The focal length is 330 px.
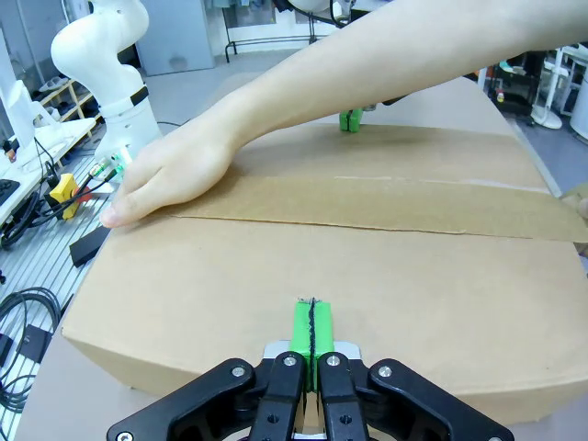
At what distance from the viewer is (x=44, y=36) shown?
2.093m

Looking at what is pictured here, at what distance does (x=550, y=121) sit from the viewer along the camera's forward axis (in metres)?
2.142

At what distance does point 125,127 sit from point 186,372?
635 mm

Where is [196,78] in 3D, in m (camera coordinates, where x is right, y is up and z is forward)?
(-1.078, 1.650, 3.289)

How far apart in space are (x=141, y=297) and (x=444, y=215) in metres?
0.205

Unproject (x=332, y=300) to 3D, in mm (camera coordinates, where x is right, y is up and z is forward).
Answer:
(20, -38, 175)

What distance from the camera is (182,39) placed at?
3250mm

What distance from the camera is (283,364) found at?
0.101 m

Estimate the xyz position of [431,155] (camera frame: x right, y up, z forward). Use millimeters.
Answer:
(122, 66, 276)

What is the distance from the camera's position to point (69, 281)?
0.525 metres

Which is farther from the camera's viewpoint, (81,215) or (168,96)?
(168,96)

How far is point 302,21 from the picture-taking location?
3.325 metres

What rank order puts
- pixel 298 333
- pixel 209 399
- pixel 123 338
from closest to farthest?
pixel 209 399
pixel 298 333
pixel 123 338

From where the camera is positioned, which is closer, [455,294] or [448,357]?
[448,357]

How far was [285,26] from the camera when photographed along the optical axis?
338.0cm

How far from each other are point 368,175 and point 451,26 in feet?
0.457

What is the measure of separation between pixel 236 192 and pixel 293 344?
0.160 metres

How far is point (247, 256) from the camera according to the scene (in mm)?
204

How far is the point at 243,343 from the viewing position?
162 mm

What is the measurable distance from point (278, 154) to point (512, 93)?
2922 mm

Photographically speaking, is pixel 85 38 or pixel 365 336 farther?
pixel 85 38

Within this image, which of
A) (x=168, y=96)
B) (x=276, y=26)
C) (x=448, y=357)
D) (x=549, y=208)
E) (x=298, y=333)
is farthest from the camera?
(x=276, y=26)

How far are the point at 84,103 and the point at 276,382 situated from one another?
3559mm
